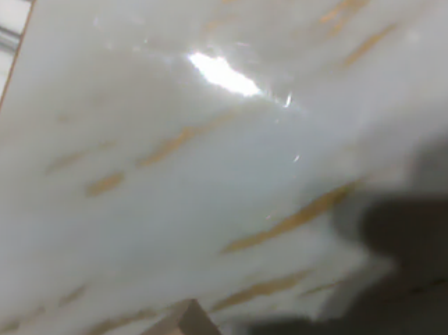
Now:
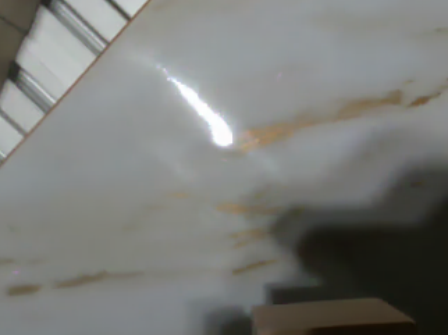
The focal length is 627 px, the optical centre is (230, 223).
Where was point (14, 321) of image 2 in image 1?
[105, 226]
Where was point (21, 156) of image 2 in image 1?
[38, 25]
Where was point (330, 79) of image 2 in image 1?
out of view
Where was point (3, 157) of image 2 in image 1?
[19, 37]
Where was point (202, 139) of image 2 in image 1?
out of view
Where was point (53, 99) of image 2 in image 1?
out of view
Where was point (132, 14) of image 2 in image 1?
out of view
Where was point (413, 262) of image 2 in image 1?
out of view
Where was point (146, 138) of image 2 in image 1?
out of view
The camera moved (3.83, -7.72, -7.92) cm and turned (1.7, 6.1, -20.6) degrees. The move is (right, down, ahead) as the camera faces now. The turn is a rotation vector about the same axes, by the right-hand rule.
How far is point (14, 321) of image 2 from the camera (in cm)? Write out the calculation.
In image 1: (105, 226)
Lens distortion: small
Corrected for the turn = (105, 226) rotated by (-1.7, -6.1, 20.6) degrees = (39, 187)
Disparity in y = 187 - 321 = -134 px
Pixels from centre = 187 - 223 = -36 px
Depth = (focal length * move down - pixels from centre * move ahead) / disparity = (627 * (-7.72) - (-36) * (-7.92)) / (-134) = (-4840.44 - 285.12) / (-134) = -5125.56 / (-134) = 38.3 cm
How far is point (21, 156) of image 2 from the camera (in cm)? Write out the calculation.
In image 1: (38, 25)
Lens distortion: small
Corrected for the turn = (38, 25) rotated by (-1.7, -6.1, 20.6) degrees = (48, -29)
Disparity in y = -29 - 156 = -185 px
Pixels from centre = -29 - 223 = -252 px
Depth = (focal length * move down - pixels from centre * move ahead) / disparity = (627 * (-7.72) - (-252) * (-7.92)) / (-185) = (-4840.44 - 1995.84) / (-185) = -6836.28 / (-185) = 37.0 cm
